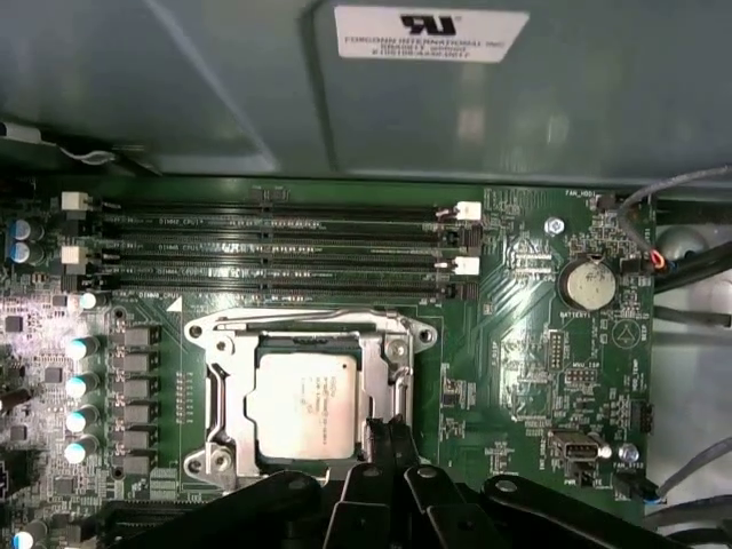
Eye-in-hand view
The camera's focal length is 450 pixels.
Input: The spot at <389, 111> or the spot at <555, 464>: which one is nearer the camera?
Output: spot at <389, 111>
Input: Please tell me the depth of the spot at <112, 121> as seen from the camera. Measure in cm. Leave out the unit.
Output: 13
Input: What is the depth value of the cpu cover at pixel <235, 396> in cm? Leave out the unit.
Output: 18
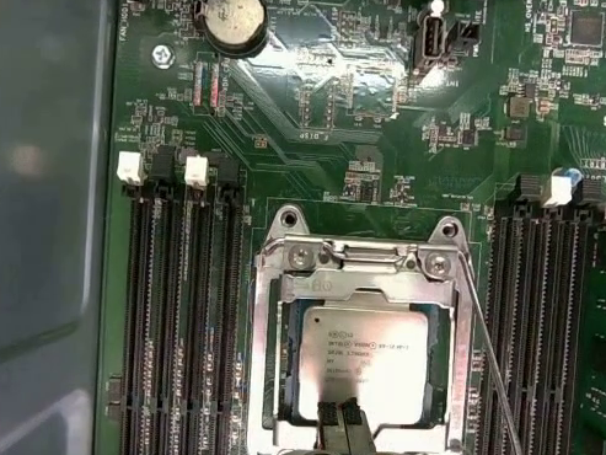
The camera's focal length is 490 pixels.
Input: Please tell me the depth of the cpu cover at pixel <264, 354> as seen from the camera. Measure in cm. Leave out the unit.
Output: 17
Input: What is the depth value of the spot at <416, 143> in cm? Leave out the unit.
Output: 17
